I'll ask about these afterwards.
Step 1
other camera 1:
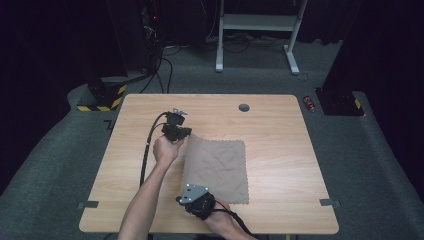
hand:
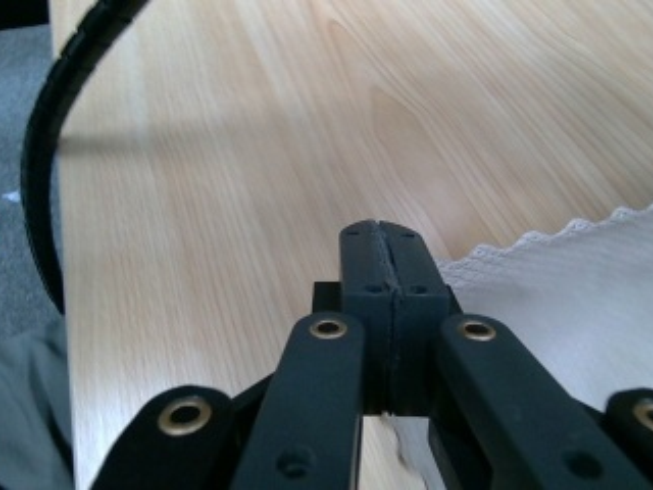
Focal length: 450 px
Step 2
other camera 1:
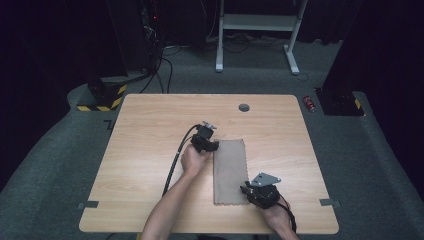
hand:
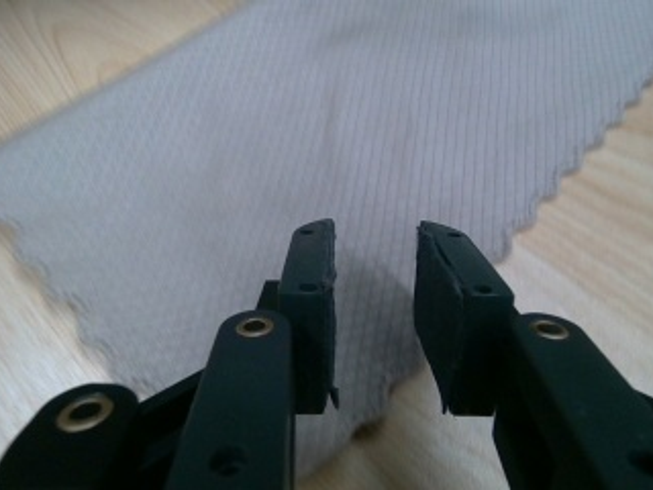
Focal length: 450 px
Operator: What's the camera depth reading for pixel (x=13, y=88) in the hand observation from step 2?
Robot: approximately 14.9 centimetres
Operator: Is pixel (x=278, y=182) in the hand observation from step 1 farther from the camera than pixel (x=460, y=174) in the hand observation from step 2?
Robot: yes
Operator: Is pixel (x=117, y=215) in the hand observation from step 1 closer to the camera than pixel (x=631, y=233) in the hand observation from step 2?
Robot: no
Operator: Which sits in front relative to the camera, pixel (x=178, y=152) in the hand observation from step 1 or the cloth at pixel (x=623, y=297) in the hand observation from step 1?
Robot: the cloth at pixel (x=623, y=297) in the hand observation from step 1
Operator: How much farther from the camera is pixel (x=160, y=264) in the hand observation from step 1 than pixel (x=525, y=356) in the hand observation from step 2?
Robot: 9.0 centimetres
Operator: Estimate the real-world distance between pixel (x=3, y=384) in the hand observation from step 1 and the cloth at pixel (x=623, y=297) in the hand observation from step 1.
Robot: approximately 24.3 centimetres
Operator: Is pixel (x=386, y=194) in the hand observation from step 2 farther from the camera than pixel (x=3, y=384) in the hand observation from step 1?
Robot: no
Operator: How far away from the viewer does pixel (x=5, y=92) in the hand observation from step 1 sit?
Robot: approximately 100.9 centimetres
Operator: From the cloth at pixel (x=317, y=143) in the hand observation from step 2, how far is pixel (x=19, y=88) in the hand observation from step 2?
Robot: approximately 10.2 centimetres
